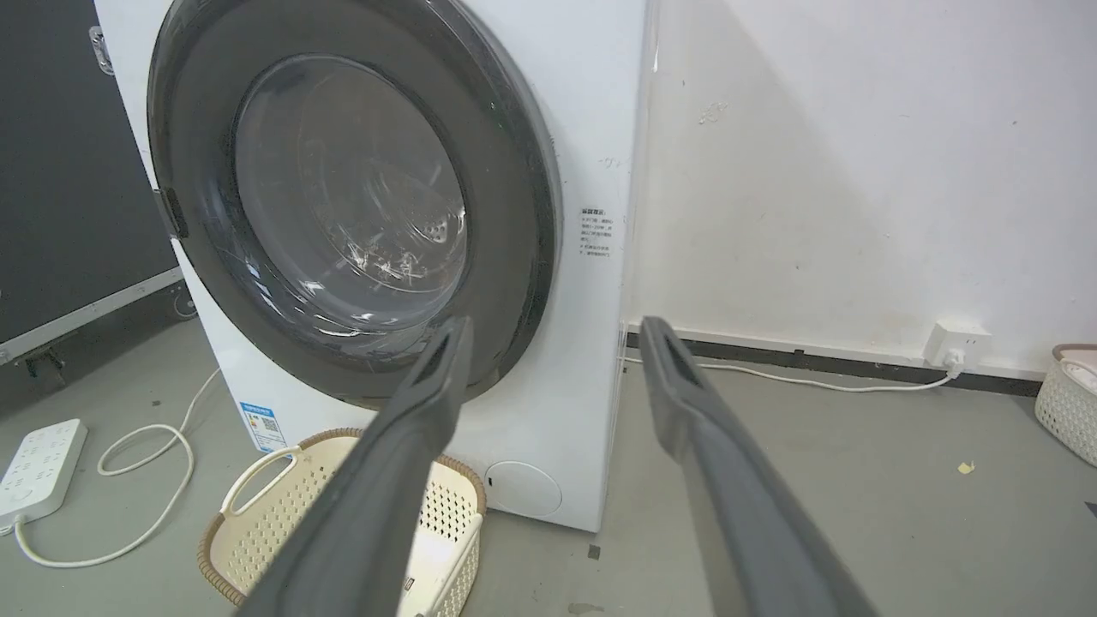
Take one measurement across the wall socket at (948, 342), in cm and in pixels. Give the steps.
Physical size ≈ 11.0 cm
Opposite edges: (929, 338), (985, 352)
Apparent size = √((985 - 929)² + (352 - 338)²) = 58 px
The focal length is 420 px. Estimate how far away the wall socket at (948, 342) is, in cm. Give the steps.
Distance from the camera = focal length × physical size / apparent size = 420 × 11.0 / 58 = 79.7 cm
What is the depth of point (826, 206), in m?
0.81
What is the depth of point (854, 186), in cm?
78.1
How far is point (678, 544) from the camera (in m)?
0.61
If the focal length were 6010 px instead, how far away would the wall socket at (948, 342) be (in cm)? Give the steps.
Distance from the camera = focal length × physical size / apparent size = 6010 × 11.0 / 58 = 1139.8 cm
